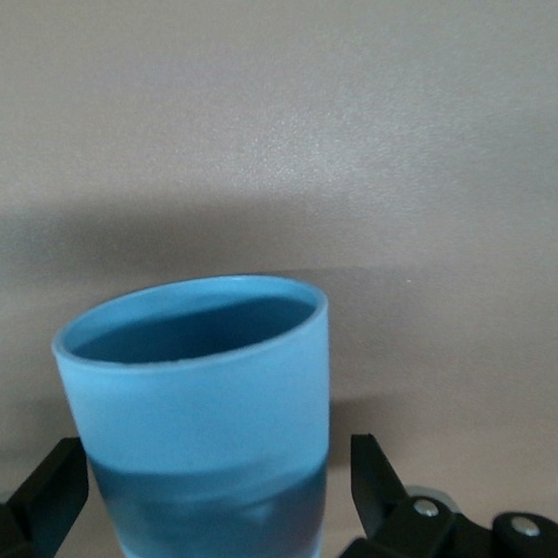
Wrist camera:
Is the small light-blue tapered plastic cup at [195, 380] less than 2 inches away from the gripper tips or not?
No.
